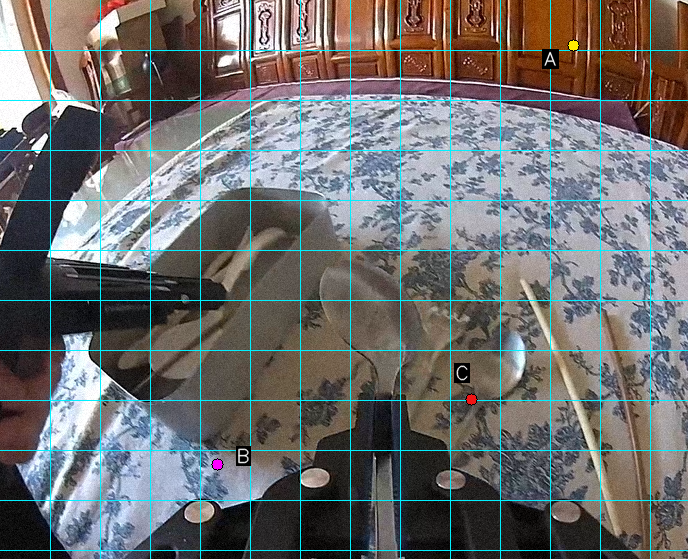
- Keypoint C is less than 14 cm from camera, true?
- Nope
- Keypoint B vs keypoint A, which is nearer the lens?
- Keypoint B
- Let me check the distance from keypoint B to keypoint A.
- 134.9 cm
